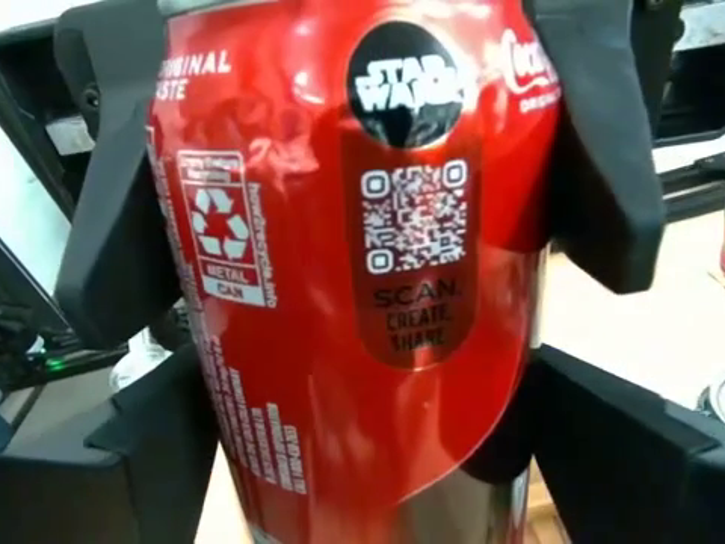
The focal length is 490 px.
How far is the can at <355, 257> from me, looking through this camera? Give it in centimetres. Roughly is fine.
6 cm
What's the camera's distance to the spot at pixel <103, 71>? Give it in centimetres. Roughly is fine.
9 cm
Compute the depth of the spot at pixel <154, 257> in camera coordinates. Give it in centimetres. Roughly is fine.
7 cm
